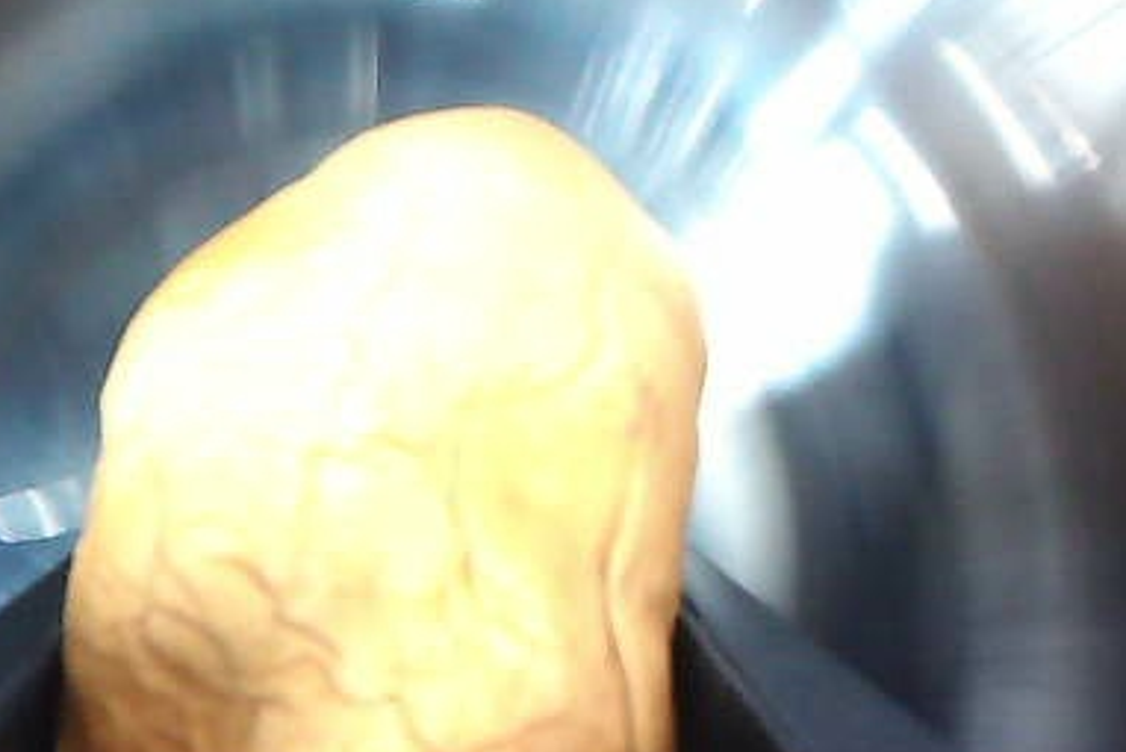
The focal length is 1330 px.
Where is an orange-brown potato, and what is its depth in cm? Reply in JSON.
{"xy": [372, 738], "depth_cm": 8.2}
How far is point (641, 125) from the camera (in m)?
0.195
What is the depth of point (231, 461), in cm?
8.9
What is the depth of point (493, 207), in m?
0.098
